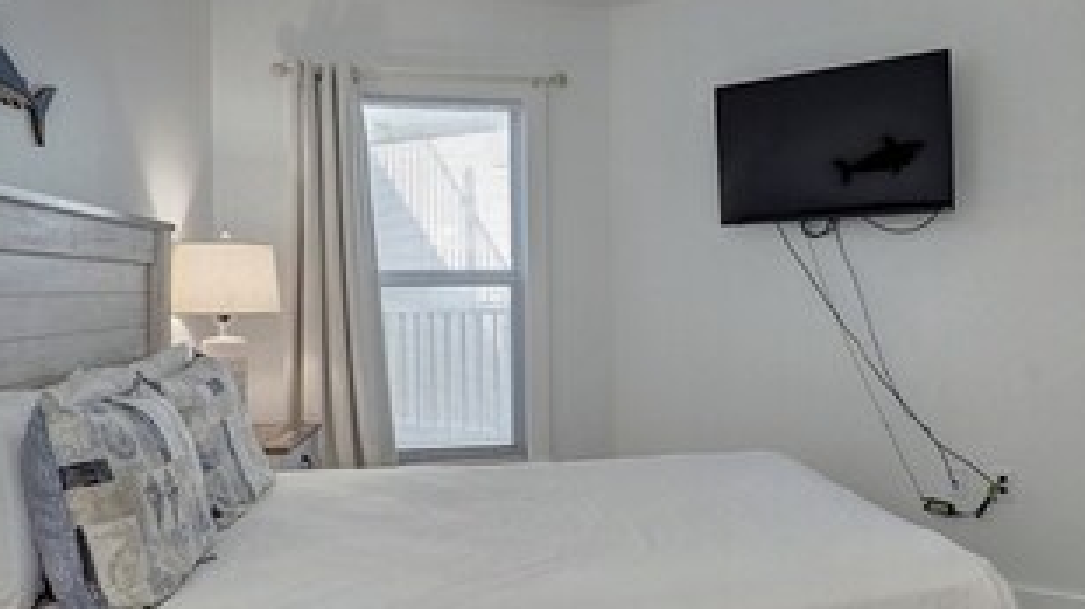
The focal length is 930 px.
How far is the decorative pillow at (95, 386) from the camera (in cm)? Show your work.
Endpoints: (44, 396), (137, 375)
Actual size ~ 19.7 cm
Apparent size = sqrt((137 - 44)**2 + (396 - 375)**2) = 95 px
Distance from the camera = focal length * actual size / apparent size = 930 * 19.7 / 95 = 192.9 cm
